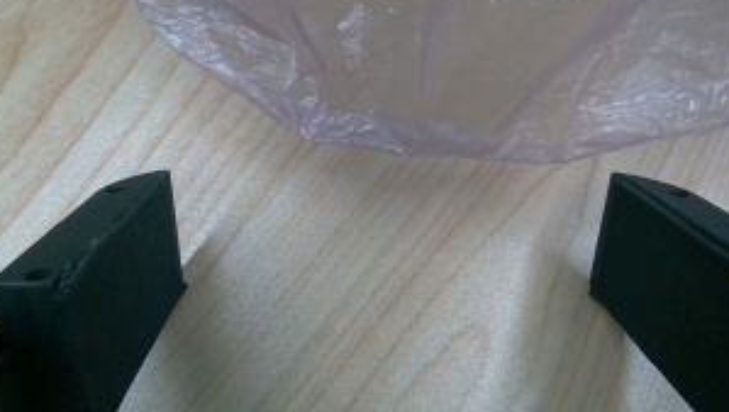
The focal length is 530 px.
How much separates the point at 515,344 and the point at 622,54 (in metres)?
0.068

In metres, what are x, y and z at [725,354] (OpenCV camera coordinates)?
(0.046, 0.019, 0.069)

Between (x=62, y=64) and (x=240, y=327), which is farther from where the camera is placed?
(x=62, y=64)

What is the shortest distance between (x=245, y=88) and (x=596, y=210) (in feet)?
0.255

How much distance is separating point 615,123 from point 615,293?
0.117 feet

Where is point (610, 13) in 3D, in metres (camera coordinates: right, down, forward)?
(0.057, -0.045, 0.123)

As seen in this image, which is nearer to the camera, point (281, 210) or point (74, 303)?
point (74, 303)

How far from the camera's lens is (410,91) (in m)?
0.109

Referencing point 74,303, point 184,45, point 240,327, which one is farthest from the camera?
point 184,45

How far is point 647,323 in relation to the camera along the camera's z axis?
81mm

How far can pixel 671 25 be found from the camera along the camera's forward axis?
4.81 inches

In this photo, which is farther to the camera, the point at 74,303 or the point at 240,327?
the point at 240,327

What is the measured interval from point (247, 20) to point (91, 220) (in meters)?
0.064

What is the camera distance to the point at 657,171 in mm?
111

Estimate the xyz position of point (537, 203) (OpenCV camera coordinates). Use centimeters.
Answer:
(3.6, -0.1, 11.1)

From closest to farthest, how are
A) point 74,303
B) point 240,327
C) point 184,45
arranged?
point 74,303 < point 240,327 < point 184,45

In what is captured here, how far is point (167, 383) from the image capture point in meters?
0.093

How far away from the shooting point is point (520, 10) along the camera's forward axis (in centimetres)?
12.3

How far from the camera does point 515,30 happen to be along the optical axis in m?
0.120

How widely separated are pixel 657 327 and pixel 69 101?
0.124 metres

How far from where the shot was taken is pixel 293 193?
0.110m

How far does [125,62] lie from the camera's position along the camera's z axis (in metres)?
0.122

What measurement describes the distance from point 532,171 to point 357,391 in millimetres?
57
